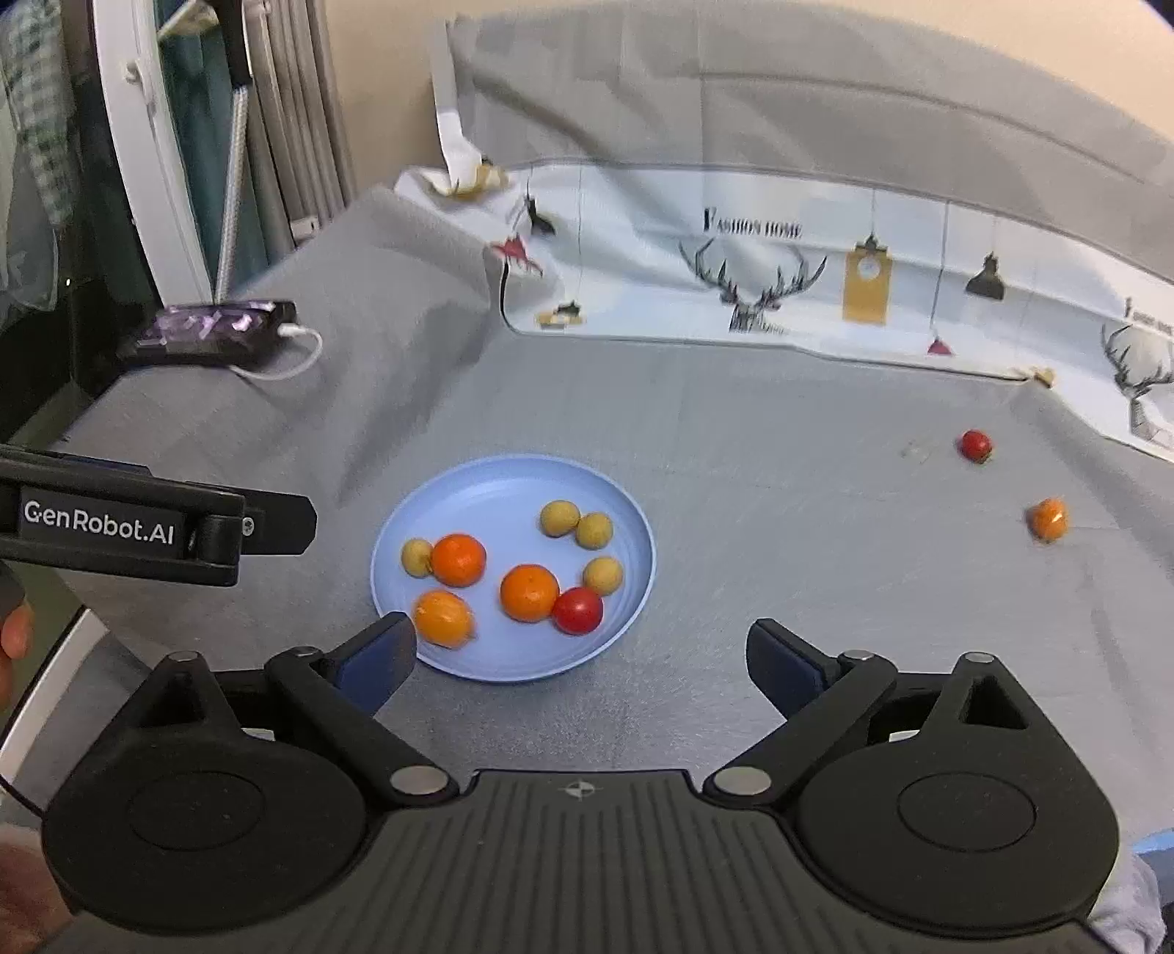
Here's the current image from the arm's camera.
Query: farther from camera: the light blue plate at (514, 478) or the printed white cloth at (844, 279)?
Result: My answer is the printed white cloth.
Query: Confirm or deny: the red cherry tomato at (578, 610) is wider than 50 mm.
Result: No.
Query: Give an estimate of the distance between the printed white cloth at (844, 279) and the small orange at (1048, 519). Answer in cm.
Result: They're about 38.9 cm apart.
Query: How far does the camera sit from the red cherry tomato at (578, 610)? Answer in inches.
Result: Estimated at 13.3 in.
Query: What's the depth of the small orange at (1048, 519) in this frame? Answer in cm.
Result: That's 36.9 cm.
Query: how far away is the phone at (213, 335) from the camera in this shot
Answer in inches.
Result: It's about 13.3 in away.
